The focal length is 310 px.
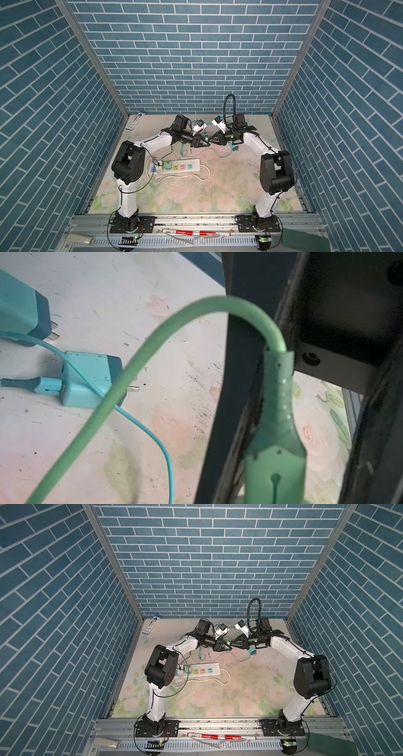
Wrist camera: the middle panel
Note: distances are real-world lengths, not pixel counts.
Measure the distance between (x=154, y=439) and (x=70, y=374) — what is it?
0.081 metres

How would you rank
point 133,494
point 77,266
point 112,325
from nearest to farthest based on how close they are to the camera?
point 133,494, point 112,325, point 77,266

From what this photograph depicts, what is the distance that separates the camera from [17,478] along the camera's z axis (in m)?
0.235

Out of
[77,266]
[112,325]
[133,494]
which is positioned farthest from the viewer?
[77,266]

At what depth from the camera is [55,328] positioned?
32.7cm

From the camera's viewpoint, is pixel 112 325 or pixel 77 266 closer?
pixel 112 325

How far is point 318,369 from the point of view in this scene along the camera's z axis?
108 millimetres

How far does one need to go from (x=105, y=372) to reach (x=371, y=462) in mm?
251

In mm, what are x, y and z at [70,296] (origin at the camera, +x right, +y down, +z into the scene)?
(-131, -77, 360)

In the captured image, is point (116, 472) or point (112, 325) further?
point (112, 325)

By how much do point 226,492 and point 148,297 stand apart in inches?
14.92

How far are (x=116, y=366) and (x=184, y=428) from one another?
0.088m

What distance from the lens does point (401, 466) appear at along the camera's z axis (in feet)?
0.203

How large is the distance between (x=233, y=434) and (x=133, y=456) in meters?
0.226

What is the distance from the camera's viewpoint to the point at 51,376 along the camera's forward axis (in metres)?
0.293

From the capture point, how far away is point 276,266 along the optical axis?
7.8 cm

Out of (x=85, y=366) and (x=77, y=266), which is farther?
(x=77, y=266)

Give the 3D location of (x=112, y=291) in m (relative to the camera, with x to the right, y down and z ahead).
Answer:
(-0.100, -0.093, 0.398)

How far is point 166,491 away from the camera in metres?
0.277

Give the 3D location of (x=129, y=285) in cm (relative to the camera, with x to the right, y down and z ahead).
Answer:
(-8.5, -10.5, 42.0)

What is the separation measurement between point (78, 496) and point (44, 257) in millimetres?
249

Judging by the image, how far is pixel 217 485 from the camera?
2.84 inches

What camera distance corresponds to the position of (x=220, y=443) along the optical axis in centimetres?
7.4
